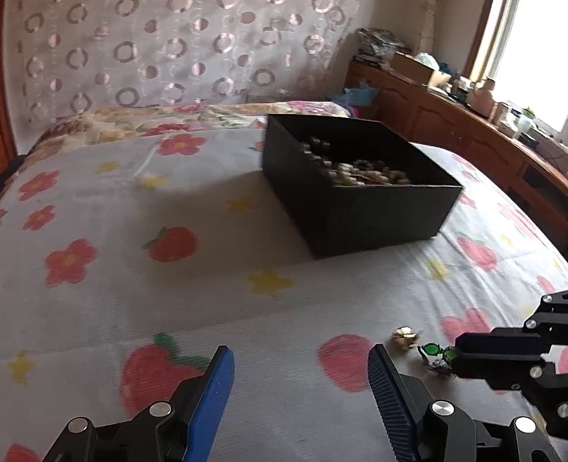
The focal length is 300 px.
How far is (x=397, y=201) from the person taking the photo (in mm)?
186

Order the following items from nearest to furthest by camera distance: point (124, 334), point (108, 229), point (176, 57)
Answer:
point (124, 334) < point (108, 229) < point (176, 57)

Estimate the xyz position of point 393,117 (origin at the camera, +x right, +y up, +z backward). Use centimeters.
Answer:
(67.7, 74.8, -171.2)

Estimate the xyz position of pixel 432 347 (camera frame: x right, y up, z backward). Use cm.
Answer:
(8.5, -6.4, -14.4)

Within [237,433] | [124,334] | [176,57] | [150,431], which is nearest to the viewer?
[150,431]

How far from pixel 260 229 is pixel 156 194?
97 millimetres

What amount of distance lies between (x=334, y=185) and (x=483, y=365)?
0.419ft

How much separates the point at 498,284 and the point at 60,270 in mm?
345

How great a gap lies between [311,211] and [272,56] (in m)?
1.997

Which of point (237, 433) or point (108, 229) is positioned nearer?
point (237, 433)

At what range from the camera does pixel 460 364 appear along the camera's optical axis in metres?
0.126

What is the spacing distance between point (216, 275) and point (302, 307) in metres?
0.055

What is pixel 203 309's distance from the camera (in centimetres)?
15.5

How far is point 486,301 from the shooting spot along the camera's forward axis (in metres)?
0.190

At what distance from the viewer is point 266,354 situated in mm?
139

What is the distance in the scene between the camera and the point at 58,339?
0.123 m

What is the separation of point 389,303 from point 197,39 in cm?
197.8

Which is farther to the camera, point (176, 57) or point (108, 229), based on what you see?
point (176, 57)

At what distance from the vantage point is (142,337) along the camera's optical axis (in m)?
0.135

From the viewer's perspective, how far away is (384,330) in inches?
6.26

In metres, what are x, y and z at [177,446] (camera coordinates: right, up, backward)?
(-0.029, -0.055, -0.059)

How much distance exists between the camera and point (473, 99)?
134.7 cm

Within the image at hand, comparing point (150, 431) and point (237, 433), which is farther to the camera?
point (237, 433)
